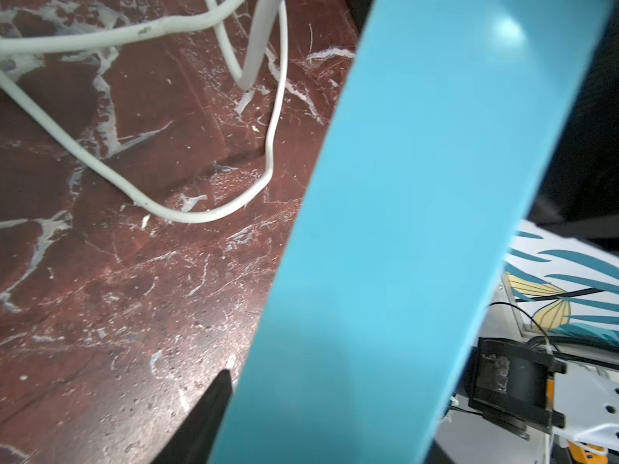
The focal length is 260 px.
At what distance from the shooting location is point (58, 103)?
178mm

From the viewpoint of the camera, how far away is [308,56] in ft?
1.036

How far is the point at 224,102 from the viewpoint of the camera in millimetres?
250

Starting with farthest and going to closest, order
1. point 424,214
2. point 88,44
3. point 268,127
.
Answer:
point 268,127
point 88,44
point 424,214

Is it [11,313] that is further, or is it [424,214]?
[11,313]

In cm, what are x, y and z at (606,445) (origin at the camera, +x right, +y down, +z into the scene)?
(26.7, 18.0, 24.5)

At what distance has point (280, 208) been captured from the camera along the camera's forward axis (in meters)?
0.281

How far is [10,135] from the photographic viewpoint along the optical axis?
163 millimetres

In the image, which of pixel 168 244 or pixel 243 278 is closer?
pixel 168 244

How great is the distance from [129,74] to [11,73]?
0.227 ft

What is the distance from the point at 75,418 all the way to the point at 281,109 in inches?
12.00

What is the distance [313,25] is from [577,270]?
616 millimetres

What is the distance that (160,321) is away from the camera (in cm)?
20.8

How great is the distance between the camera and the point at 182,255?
220 millimetres

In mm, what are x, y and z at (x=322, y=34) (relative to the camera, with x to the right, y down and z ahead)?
(16, -235, 331)

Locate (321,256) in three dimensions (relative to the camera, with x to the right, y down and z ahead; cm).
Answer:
(0.2, 0.5, 5.3)

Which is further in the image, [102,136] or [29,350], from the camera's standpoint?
[102,136]

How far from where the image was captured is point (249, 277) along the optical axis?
0.256m

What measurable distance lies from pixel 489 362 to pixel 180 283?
348 millimetres

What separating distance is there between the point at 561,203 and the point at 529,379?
29.7cm

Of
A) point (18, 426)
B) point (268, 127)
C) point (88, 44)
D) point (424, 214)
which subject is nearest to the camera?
point (424, 214)

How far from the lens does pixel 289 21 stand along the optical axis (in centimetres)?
30.2

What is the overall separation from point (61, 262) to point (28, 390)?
0.078 meters
